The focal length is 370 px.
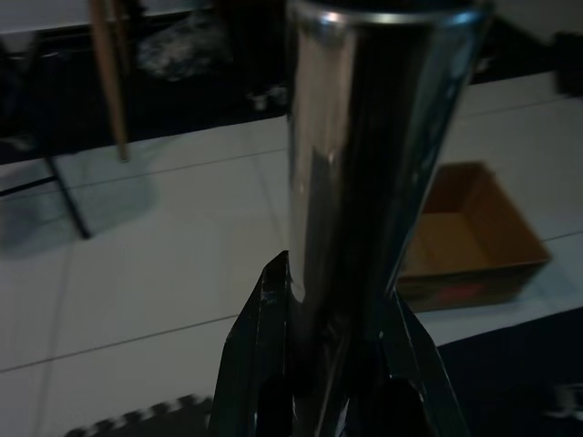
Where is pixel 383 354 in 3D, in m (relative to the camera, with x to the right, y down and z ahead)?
(0.016, 0.023, 0.065)

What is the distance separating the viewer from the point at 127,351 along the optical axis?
847mm

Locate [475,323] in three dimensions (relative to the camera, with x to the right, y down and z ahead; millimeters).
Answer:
(430, 238, 875)

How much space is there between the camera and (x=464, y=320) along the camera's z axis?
881mm

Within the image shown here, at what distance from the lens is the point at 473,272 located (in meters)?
0.776

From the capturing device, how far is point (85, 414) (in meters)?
0.775

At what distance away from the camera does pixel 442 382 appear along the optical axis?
0.201 ft

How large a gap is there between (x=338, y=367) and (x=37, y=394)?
989 millimetres

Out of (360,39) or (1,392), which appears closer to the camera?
(360,39)

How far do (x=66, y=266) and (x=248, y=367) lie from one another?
1109 mm

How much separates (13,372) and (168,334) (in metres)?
0.346

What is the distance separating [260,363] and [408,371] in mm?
25

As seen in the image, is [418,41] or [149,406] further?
[149,406]

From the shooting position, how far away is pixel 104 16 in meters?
0.992

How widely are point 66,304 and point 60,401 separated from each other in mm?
231

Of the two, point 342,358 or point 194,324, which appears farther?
point 194,324

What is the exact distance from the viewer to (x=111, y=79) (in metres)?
1.093

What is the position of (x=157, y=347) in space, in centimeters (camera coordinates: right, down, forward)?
(-31.8, 28.6, 85.1)

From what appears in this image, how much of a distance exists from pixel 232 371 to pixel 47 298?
107.9cm

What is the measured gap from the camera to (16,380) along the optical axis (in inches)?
32.30

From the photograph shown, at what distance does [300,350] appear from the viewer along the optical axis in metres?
0.069
